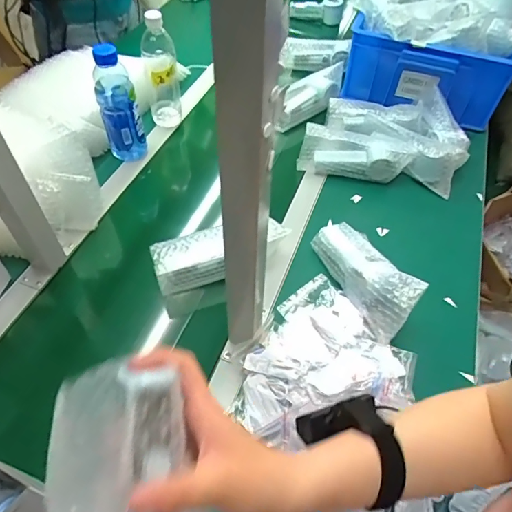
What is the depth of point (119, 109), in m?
0.758
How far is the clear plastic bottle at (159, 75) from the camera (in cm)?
86.7
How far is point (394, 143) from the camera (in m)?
0.833
